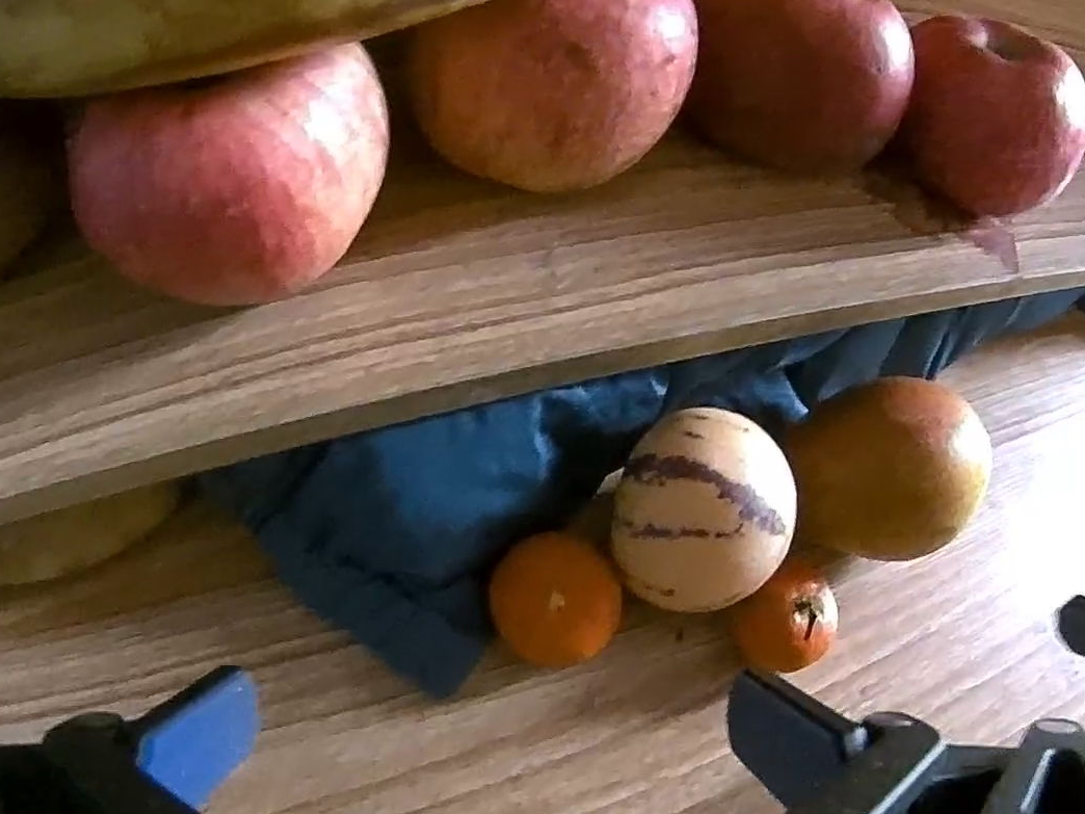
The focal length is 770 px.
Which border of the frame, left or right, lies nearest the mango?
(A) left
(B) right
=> B
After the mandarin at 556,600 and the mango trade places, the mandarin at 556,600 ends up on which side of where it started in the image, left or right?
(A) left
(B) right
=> B
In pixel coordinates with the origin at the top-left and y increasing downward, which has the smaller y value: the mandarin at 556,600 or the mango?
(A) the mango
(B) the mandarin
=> A
